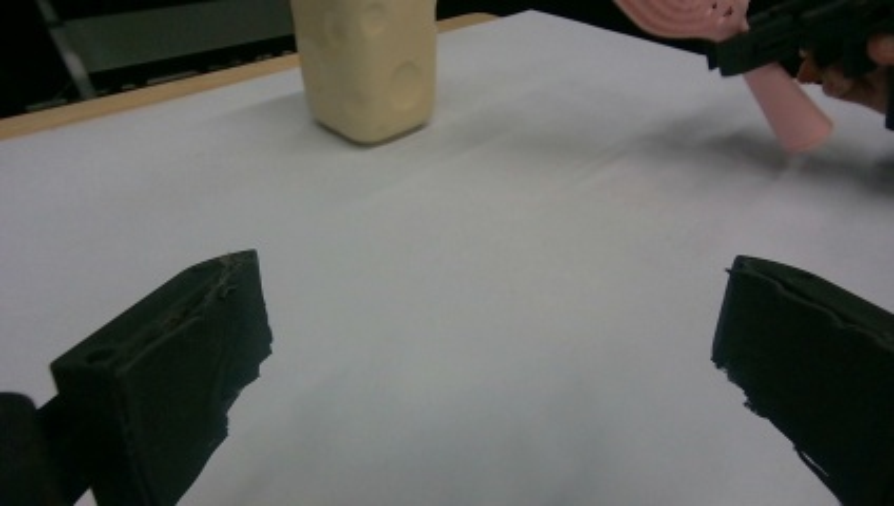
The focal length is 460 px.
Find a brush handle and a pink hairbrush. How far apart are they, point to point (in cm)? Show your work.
Brush handle: pixel (800, 121), depth: about 29.9 cm
Pink hairbrush: pixel (709, 20), depth: about 27.8 cm
Offset in the image plane: about 9.1 cm
Depth offset = 29.9 - 27.8 = 2.1 cm
Total distance = sqrt(offset in the image plane^2 + depth offset^2) = sqrt(9.1^2 + 2.1^2) = 9.3 cm
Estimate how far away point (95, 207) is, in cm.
27.5
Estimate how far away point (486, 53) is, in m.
0.516
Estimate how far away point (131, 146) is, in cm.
33.3
